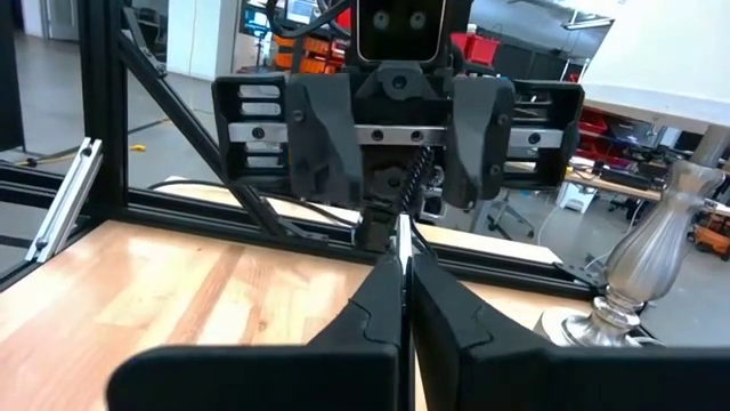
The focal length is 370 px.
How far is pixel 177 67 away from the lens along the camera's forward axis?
15.792 ft

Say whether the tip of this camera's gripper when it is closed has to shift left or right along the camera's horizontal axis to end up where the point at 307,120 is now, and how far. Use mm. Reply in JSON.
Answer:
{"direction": "left", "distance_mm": 36}

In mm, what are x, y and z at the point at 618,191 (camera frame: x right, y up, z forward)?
(1471, 94, 2148)

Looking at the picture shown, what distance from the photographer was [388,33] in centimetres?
18.6

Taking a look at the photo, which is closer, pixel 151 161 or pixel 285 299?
pixel 285 299

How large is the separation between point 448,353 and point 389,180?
0.137 m

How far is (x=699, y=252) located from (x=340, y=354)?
5.108m

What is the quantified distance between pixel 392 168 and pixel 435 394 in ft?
0.433

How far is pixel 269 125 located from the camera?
181 mm

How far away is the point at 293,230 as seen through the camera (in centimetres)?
51.3

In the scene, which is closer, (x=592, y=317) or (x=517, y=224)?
(x=592, y=317)

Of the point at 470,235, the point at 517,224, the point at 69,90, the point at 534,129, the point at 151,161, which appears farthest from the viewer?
the point at 69,90

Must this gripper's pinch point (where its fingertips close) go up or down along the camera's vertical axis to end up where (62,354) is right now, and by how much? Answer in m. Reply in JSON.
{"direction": "down", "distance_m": 0.098}

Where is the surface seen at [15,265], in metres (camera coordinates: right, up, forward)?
(-0.349, -0.057, 0.364)

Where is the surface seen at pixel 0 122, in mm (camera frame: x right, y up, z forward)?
(-2115, 488, 2125)

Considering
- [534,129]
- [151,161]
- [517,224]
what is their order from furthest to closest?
[517,224] > [151,161] > [534,129]

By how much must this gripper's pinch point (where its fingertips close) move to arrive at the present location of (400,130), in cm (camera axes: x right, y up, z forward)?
(0.6, 5.6, 7.0)

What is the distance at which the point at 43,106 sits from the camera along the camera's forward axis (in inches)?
121.24

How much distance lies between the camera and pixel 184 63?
4.808 metres

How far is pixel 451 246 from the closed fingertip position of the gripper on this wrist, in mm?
507

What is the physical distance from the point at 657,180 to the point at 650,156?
43.1cm

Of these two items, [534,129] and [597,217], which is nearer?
[534,129]

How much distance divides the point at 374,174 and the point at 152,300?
297 millimetres

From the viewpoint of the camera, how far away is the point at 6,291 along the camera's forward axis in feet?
1.100

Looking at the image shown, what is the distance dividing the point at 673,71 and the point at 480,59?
1.916 metres

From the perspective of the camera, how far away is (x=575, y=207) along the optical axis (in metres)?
4.162

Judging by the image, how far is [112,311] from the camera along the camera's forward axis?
0.342 meters
